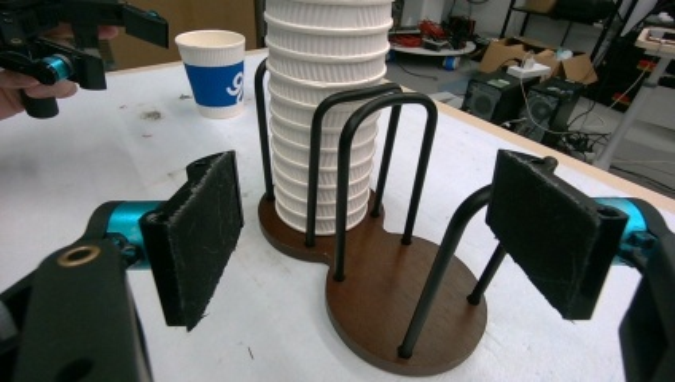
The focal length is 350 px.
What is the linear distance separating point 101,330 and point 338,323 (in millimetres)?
175

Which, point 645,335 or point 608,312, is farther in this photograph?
point 608,312

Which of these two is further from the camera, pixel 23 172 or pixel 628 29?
pixel 628 29

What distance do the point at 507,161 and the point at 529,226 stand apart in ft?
0.064

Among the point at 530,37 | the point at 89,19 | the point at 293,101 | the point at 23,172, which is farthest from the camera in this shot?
the point at 530,37

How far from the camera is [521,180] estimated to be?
8.9 centimetres

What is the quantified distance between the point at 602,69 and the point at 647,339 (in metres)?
3.052

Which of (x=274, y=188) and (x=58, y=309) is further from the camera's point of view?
(x=274, y=188)

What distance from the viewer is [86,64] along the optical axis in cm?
22.1

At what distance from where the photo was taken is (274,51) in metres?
0.204

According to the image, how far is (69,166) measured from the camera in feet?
1.122

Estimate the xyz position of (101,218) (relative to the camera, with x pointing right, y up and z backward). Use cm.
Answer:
(-5.5, -0.7, -8.0)

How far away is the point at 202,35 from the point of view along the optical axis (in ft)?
1.435

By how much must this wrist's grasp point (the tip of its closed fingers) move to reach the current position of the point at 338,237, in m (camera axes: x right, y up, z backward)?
(-0.008, -0.022, -0.099)

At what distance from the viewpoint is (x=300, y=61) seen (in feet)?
0.637

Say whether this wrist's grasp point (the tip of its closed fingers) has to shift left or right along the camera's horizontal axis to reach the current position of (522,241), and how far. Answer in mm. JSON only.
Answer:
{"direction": "right", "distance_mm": 39}

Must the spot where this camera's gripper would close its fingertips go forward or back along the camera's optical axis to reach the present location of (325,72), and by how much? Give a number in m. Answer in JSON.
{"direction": "forward", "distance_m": 0.083}

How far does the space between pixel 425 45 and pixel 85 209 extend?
300.7 cm

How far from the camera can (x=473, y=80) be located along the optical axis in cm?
158.8

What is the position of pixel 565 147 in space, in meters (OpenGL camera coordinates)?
(1.201, 0.227, -1.806)

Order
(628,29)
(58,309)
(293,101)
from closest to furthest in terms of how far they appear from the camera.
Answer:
(58,309)
(293,101)
(628,29)

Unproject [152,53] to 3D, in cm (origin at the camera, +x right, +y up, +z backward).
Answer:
(-95.6, 70.8, -177.5)

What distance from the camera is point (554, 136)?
1665mm

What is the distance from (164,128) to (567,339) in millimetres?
440

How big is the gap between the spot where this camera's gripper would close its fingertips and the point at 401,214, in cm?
20.9

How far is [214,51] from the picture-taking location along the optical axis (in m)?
0.388

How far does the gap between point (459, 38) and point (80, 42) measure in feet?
10.740
